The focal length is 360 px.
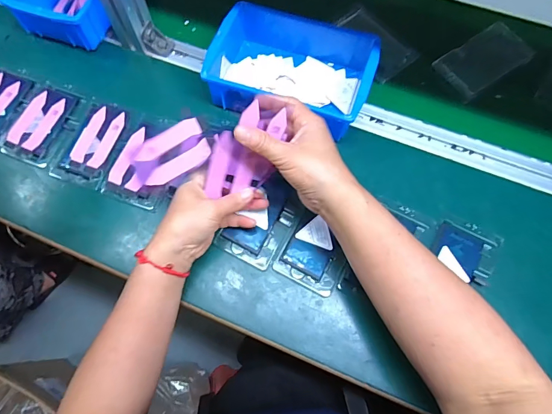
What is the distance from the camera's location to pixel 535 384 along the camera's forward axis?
290 mm

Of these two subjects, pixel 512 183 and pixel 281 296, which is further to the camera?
pixel 512 183

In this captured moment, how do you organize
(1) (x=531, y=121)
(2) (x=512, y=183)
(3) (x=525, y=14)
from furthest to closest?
(1) (x=531, y=121) → (2) (x=512, y=183) → (3) (x=525, y=14)

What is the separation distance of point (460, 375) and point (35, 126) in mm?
562

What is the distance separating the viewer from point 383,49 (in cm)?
53.8

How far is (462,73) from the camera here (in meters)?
0.521

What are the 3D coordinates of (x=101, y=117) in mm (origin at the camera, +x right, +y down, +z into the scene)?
(-240, -123, 473)

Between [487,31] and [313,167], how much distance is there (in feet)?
1.320

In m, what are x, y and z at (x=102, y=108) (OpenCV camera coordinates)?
(-0.240, -0.137, 0.476)

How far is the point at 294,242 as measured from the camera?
1.414 feet

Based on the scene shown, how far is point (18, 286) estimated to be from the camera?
911 mm

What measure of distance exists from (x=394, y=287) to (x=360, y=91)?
23.8 cm

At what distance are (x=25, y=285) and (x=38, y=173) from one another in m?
0.687

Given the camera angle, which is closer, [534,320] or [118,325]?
[118,325]

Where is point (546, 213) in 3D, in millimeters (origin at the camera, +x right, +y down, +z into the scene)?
(323, 8, 452)

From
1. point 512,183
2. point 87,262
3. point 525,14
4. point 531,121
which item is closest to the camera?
point 525,14

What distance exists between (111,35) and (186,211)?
349mm

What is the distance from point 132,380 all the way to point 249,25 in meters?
0.470

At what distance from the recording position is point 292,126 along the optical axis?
0.370m

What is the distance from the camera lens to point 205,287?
0.415m

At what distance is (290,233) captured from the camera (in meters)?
0.434

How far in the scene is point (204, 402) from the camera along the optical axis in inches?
20.15

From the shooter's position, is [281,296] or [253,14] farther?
[253,14]
